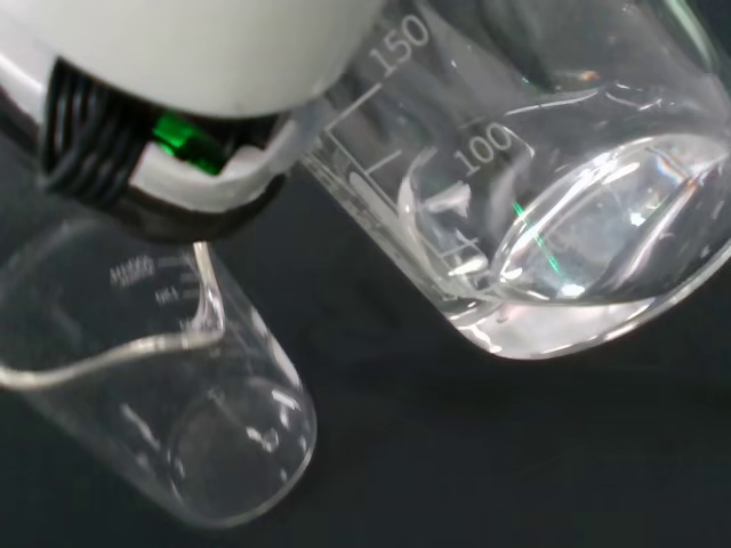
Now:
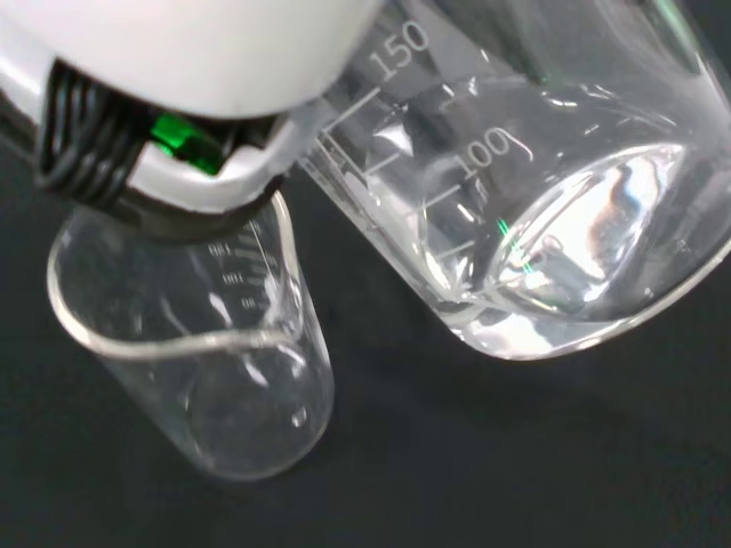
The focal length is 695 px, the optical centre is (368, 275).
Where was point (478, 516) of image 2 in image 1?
[479, 514]
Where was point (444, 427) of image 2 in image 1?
[433, 429]
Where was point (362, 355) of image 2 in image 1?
[340, 374]
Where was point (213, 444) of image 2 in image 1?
[195, 494]
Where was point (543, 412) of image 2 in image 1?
[534, 393]
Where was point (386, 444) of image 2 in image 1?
[374, 458]
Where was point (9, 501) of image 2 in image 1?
out of view
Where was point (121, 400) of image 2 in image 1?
[102, 468]
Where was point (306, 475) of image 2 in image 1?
[294, 506]
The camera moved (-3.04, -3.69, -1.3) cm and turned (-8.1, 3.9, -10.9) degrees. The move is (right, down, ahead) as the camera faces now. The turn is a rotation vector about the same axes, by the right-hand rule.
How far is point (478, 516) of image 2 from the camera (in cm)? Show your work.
In image 1: (479, 514)
Lens distortion: small
With the camera's turn undone = (479, 514) rotated by (8.1, -3.9, 10.9) degrees = (392, 419)
Shift in y = 419 - 516 = -97 px
Pixels from centre = 419 - 275 = 144 px
Depth = (focal length × move down - pixels from centre × move ahead) / shift = (695 × (-3.69) - 144 × (-1.3)) / (-97) = (-2564.55 - (-187.2)) / (-97) = -2377.35 / (-97) = 24.5 cm
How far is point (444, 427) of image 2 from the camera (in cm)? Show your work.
In image 1: (433, 429)
Lens distortion: small
With the camera's turn undone = (433, 429) rotated by (8.1, -3.9, 10.9) degrees = (364, 333)
Shift in y = 333 - 427 = -94 px
Pixels from centre = 333 - 275 = 58 px
Depth = (focal length × move down - pixels from centre × move ahead) / shift = (695 × (-3.69) - 58 × (-1.3)) / (-94) = (-2564.55 - (-75.4)) / (-94) = -2489.15 / (-94) = 26.5 cm
